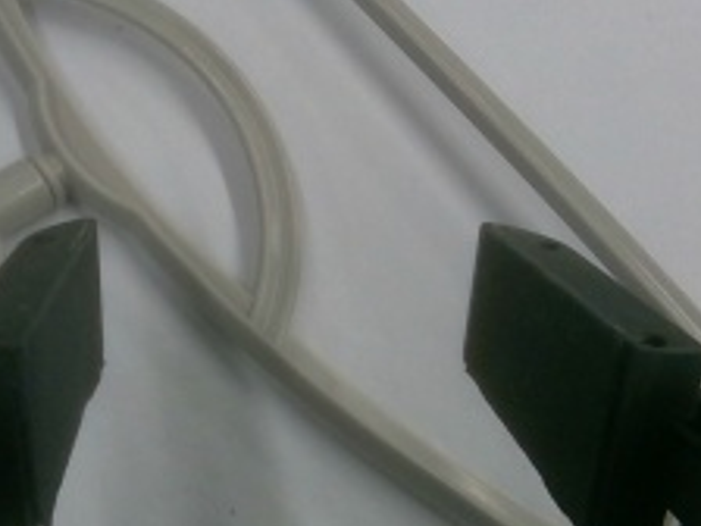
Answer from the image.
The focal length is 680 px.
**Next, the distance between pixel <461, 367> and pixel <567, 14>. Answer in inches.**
5.3

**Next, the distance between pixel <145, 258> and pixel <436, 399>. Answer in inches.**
3.1

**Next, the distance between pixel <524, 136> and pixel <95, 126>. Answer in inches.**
5.0

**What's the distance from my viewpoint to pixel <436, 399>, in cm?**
17.3

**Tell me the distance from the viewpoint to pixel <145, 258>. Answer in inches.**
6.1

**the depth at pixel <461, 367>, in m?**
0.178

